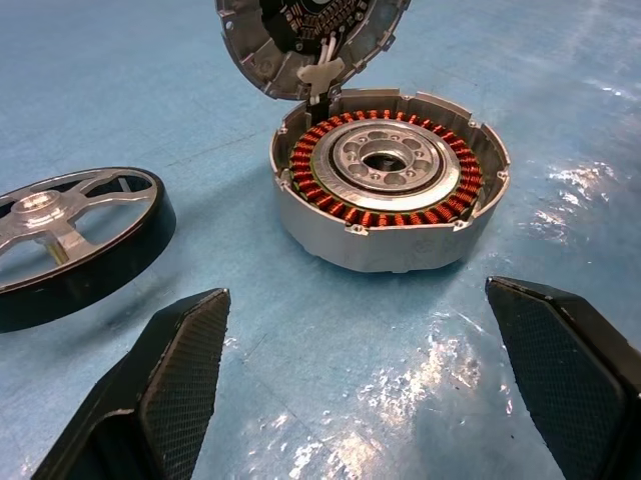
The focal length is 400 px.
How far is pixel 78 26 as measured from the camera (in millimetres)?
308

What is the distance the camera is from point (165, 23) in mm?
314

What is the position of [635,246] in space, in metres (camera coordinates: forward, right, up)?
(0.170, 0.137, -0.002)

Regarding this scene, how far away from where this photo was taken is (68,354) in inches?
5.22

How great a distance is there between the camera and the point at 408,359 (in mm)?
133

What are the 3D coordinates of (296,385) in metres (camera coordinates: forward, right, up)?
(0.128, -0.008, -0.047)

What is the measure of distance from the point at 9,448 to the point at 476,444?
137mm

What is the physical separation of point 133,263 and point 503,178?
137 millimetres

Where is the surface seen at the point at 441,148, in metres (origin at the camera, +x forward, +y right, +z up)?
(0.165, 0.050, 0.040)

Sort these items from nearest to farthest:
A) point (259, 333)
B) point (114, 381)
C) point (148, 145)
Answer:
point (114, 381), point (259, 333), point (148, 145)

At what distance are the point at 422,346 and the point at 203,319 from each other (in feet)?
0.266

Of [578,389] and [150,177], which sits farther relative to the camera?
[150,177]

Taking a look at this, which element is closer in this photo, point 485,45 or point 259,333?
point 259,333

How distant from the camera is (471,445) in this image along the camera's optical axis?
117 millimetres

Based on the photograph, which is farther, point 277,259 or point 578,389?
point 277,259

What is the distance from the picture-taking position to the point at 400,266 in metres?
0.145

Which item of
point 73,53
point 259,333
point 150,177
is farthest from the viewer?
point 73,53

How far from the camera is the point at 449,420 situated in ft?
0.397

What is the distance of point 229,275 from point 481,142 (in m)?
0.121

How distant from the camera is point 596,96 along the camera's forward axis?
0.249m

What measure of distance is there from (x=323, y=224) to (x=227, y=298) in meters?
0.047

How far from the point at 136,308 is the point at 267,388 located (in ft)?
0.194

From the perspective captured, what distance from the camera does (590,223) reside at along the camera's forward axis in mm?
178
